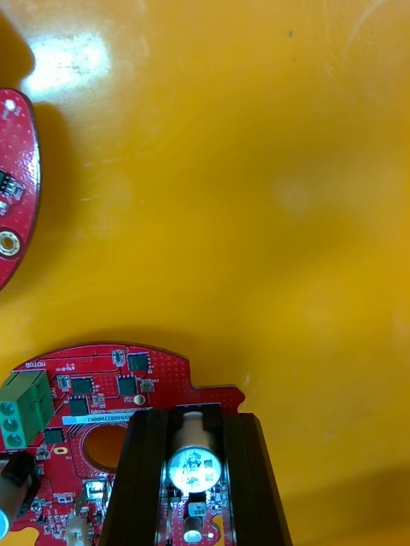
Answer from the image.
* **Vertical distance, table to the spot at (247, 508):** 2.0 inches
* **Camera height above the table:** 3.9 inches
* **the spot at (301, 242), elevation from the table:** 0.0 inches
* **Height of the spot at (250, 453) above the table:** 1.5 inches
